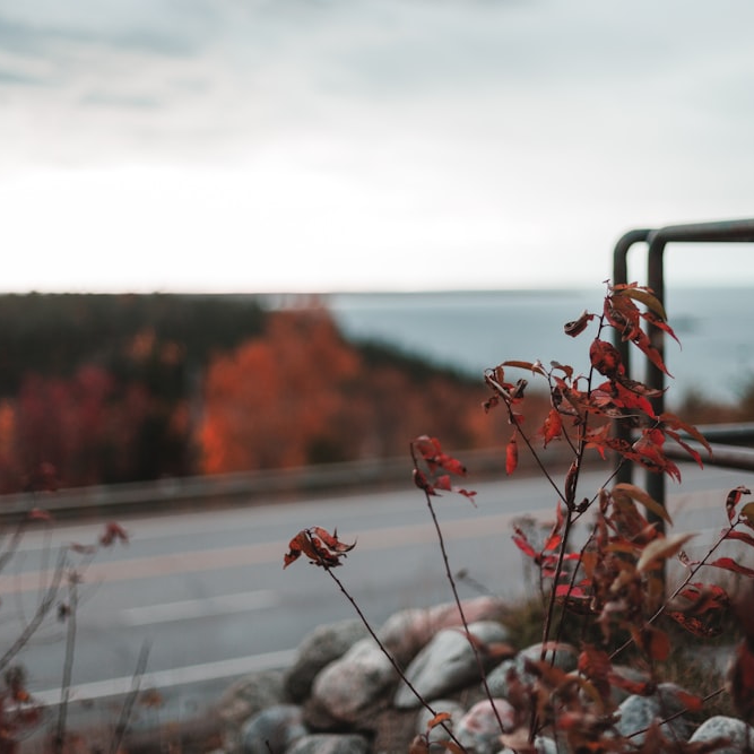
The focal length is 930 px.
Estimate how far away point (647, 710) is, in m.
2.699
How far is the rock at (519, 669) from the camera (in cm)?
337.3
